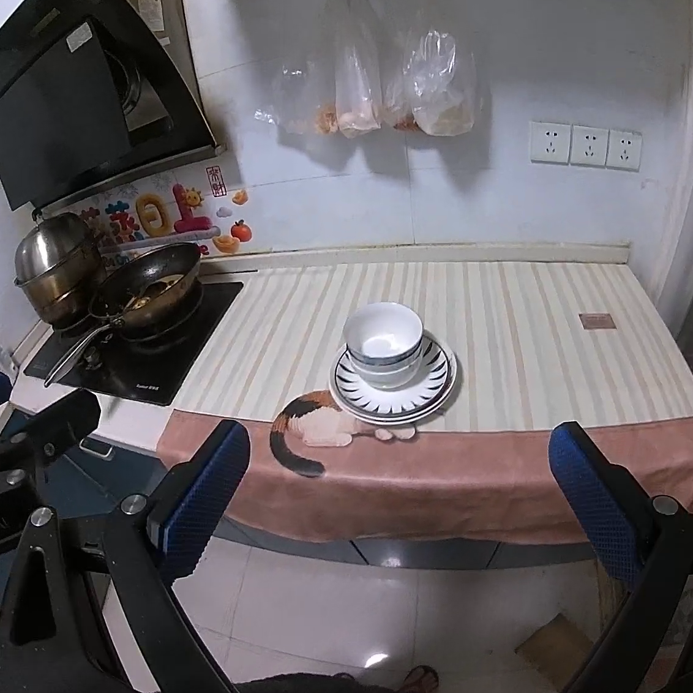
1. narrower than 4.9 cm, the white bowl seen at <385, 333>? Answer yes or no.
No.
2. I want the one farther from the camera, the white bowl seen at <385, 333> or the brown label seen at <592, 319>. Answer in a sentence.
Between the white bowl seen at <385, 333> and the brown label seen at <592, 319>, the one lying at greater depth is the brown label.
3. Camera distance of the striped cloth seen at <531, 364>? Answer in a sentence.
The z-distance from the camera to the striped cloth seen at <531, 364> is 637 mm.
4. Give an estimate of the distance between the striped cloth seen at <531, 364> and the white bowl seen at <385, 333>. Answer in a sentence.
Between the striped cloth seen at <531, 364> and the white bowl seen at <385, 333>, the distance is 265 mm.
